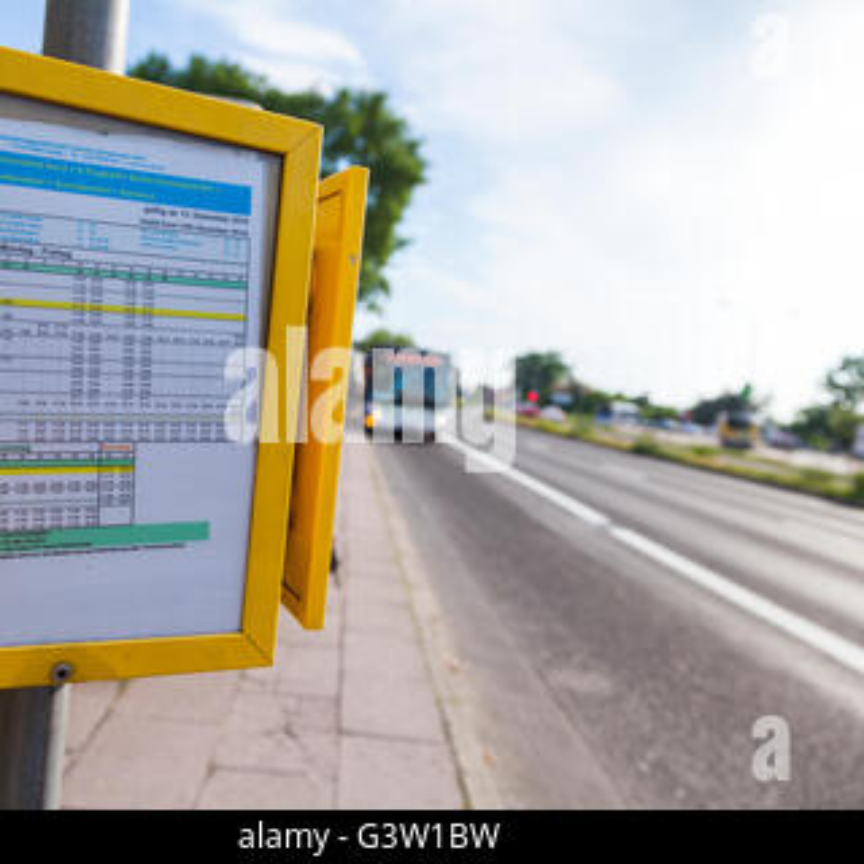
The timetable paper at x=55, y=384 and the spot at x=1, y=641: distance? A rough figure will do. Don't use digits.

fifteen centimetres

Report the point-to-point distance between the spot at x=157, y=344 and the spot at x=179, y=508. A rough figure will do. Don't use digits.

ten centimetres

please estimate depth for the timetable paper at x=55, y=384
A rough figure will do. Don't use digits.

forty-seven centimetres

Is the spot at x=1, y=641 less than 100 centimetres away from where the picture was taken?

yep

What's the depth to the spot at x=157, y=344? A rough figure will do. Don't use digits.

forty-nine centimetres

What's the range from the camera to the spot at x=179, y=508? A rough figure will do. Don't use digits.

fifty-two centimetres

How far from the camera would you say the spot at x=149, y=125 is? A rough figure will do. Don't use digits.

forty-seven centimetres

